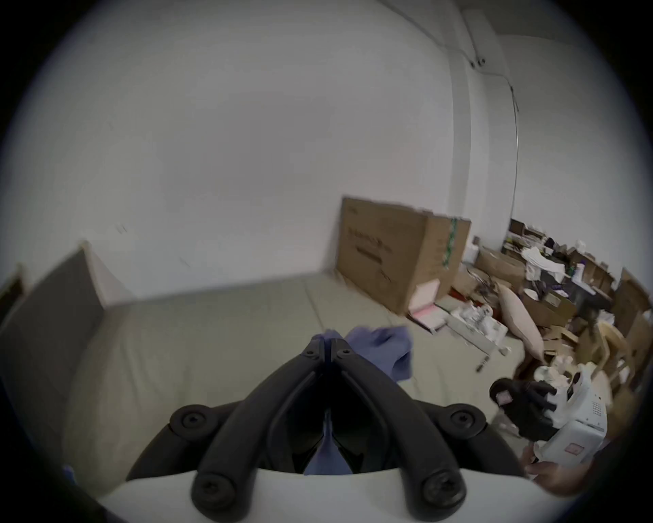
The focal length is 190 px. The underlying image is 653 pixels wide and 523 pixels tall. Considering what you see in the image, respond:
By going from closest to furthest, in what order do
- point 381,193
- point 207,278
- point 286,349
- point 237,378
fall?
point 237,378 → point 286,349 → point 207,278 → point 381,193

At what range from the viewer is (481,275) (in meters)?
1.249

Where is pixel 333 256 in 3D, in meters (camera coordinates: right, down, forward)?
(0.043, -0.037, 1.302)

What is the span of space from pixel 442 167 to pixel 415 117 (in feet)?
2.074

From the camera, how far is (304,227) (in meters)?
1.117

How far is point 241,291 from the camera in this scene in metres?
0.952

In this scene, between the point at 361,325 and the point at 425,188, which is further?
the point at 425,188

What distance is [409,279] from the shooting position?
0.801 meters

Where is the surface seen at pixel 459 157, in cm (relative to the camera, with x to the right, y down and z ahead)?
(149.3, -117.2, 162.5)

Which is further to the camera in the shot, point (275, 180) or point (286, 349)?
point (275, 180)

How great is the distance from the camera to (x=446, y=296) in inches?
41.69

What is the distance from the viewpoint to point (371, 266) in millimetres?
1016

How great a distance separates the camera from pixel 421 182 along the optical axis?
4.923 feet

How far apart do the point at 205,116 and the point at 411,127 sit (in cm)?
145.0

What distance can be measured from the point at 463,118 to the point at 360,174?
68.25 inches

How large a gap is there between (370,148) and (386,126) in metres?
0.255

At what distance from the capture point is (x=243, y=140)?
0.763 m

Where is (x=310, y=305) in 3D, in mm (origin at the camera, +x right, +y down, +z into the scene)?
(-78, 207, 901)

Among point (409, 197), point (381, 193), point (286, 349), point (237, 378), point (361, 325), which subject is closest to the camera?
point (237, 378)

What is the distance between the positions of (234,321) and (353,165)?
1102mm

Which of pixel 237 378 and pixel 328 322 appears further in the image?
pixel 328 322

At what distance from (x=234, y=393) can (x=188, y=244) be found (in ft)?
2.395

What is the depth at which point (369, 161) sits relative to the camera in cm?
116.8
